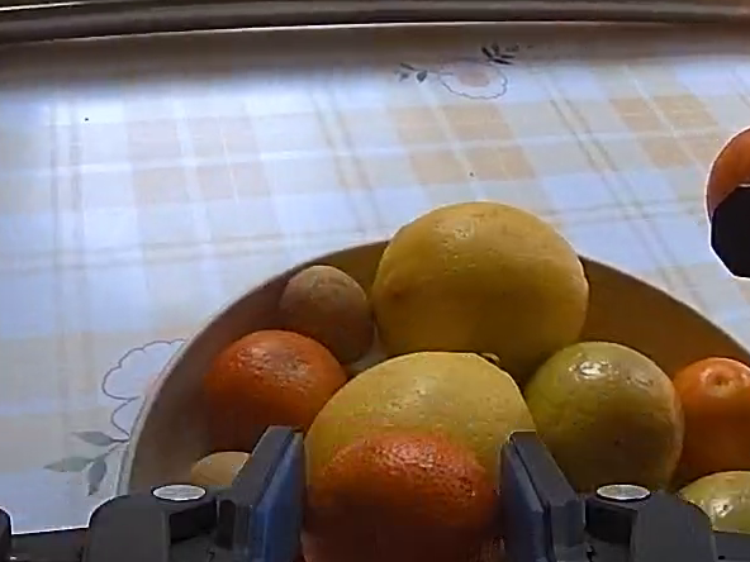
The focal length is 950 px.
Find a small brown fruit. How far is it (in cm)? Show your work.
Position in the image: (326, 312)
Opposite edges: (285, 283), (374, 335)
Size in pixels = sqrt((374 - 285)^2 + (335 - 283)^2) = 103 px
True size ≈ 3.0 cm
Depth = focal length * true size / size in pixels = 950 * 3.0 / 103 = 27.7 cm
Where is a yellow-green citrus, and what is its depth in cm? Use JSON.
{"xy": [601, 412], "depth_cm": 22.9}
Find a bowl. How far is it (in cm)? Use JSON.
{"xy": [162, 405], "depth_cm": 23.6}
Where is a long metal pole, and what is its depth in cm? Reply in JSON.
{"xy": [186, 3], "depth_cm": 39.4}
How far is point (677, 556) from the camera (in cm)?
8.8
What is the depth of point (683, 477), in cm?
25.0
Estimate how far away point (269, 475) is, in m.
0.123
